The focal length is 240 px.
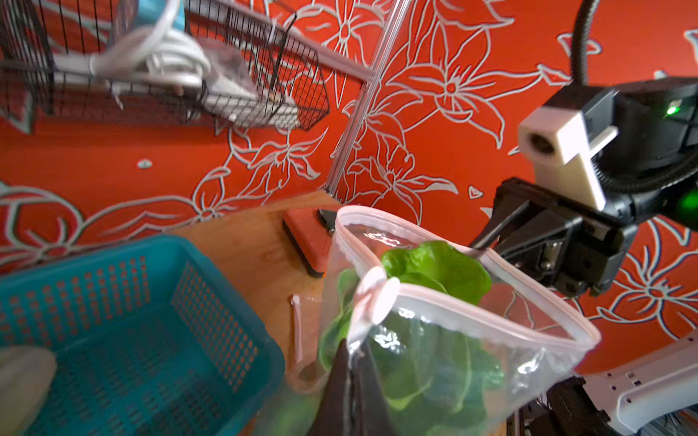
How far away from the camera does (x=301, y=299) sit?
1.605ft

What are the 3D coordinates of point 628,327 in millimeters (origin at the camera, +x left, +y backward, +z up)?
(-656, -580, -261)

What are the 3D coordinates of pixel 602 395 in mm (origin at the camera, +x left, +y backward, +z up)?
(-396, -386, -275)

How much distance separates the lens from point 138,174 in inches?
16.36

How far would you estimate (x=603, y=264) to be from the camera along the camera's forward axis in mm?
191

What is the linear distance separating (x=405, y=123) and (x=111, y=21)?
2.151ft

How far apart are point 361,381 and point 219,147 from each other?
1.794ft

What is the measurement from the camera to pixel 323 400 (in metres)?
0.065

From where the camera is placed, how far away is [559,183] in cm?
20.8

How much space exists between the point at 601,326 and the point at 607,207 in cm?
65.4

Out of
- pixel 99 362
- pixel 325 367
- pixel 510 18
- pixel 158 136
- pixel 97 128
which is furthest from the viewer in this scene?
pixel 510 18

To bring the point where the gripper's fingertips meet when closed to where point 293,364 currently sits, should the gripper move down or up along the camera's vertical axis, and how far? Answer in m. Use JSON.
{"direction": "down", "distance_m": 0.180}

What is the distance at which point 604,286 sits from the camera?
0.668 ft

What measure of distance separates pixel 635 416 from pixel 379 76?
0.861 meters

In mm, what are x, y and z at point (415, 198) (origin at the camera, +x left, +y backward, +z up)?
(-204, -798, 37)

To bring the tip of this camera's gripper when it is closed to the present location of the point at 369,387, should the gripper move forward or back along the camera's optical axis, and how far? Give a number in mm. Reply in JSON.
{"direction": "back", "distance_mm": 26}

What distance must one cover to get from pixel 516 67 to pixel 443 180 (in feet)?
1.002

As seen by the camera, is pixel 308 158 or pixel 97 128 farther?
pixel 308 158

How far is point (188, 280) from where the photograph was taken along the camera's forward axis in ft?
1.164

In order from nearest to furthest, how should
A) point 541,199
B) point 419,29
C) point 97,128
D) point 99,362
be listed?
point 541,199
point 99,362
point 97,128
point 419,29

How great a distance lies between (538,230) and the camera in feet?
0.647

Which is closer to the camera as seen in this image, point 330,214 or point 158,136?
point 158,136

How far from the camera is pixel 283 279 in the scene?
20.10 inches

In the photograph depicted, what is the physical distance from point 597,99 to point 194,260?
452mm

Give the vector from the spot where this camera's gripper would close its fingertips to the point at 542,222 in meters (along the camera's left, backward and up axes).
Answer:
(-0.155, -0.105, 0.042)

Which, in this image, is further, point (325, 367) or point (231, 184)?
point (231, 184)

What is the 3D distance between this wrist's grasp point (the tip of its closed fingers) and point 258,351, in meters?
0.268
